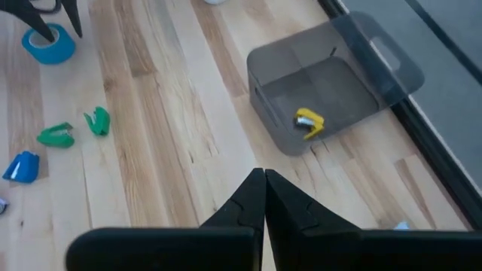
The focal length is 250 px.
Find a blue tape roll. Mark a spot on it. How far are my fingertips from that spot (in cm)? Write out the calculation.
Where the fingertips would meet: at (265, 178), depth ≈ 10.9 cm
Blue tape roll: at (50, 53), depth ≈ 36.8 cm
Forward = object depth - fingertip depth = 36.8 - 10.9 = 25.9 cm
Right of the fingertips ≈ -30.0 cm
Down from the fingertips ≈ -14.5 cm
Total distance = sqrt(forward^2 + right^2 + down^2) = sqrt(25.9^2 + (-30.0)^2 + (-14.5)^2) = 42.2 cm
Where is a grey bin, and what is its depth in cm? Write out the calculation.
Location: (320, 71)
Opposite edges: (306, 31), (355, 122)
Size in the image = sqrt((355 - 306)^2 + (122 - 31)^2) = 103 px
Physical size ≈ 15.2 cm
Depth = focal length * physical size / size in the image = 250 * 15.2 / 103 = 36.9 cm
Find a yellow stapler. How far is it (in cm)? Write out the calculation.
Location: (309, 119)
Opposite edges: (302, 108), (316, 134)
Size in the image = sqrt((316 - 302)^2 + (134 - 108)^2) = 30 px
Physical size ≈ 4.2 cm
Depth = focal length * physical size / size in the image = 250 * 4.2 / 30 = 35.0 cm
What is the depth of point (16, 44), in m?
0.395
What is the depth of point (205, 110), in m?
0.364
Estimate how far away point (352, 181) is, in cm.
33.1
